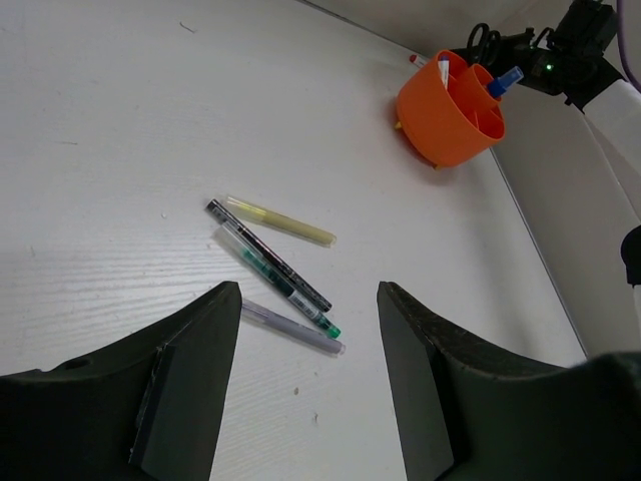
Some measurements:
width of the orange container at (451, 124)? Approx. 14.2 cm.
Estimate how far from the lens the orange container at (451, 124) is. Approx. 50.2 cm.
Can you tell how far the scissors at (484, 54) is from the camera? Approx. 60.4 cm.
